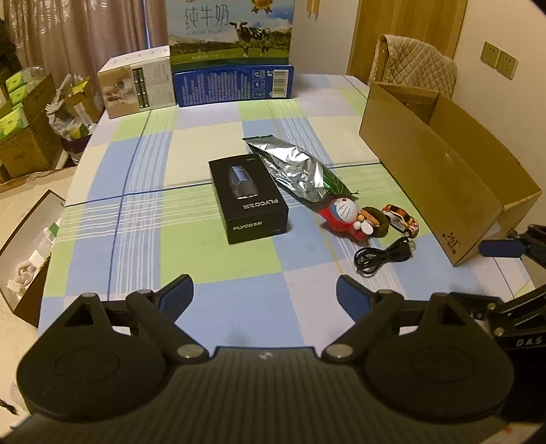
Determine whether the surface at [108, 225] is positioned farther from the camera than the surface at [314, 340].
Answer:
Yes.
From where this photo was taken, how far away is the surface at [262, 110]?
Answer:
About 54.3cm.
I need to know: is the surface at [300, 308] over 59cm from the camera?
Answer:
No.
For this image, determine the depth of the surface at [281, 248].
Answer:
About 32.0cm.
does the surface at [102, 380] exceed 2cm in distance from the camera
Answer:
Yes.
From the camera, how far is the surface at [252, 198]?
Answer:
About 31.5cm.
